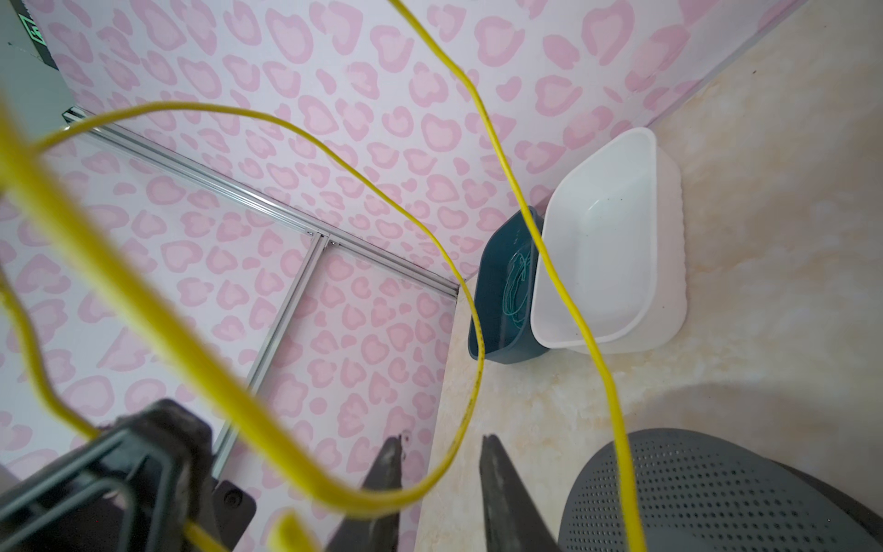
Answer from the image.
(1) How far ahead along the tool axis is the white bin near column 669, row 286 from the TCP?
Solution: Around 18.2 centimeters forward.
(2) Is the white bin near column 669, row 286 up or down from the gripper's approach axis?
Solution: You'd move down.
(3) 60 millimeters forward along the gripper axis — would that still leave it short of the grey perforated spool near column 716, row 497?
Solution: no
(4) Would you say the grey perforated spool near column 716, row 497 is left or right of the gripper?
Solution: Right, that's it.
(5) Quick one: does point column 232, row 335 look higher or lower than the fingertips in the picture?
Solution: In the picture, point column 232, row 335 appears higher than the fingertips.
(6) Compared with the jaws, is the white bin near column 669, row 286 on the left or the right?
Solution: From what I can see, right.
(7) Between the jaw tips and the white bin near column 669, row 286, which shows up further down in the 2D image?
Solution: The jaw tips are further down in the 2D image.
